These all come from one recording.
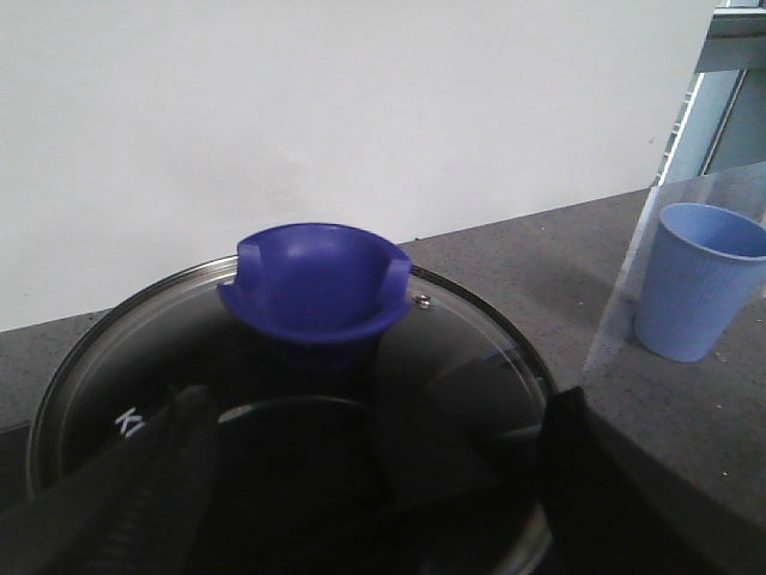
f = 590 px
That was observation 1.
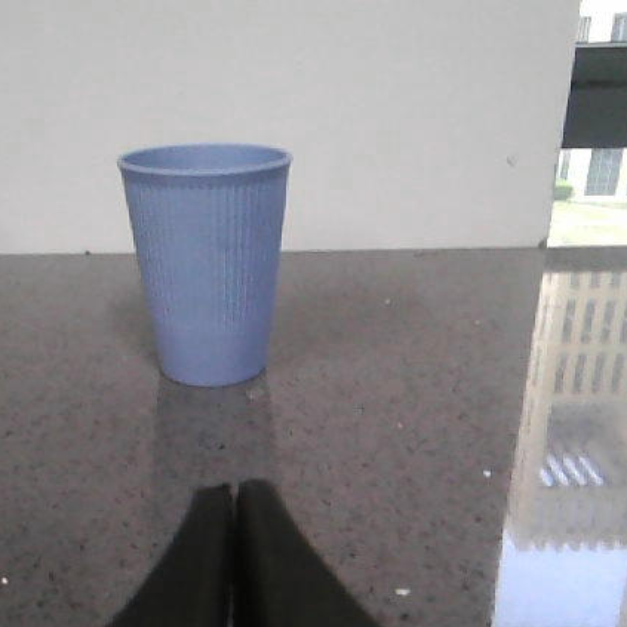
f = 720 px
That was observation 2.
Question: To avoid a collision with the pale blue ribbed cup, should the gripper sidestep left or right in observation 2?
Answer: Right

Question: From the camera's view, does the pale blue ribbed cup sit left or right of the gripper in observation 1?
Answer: Right

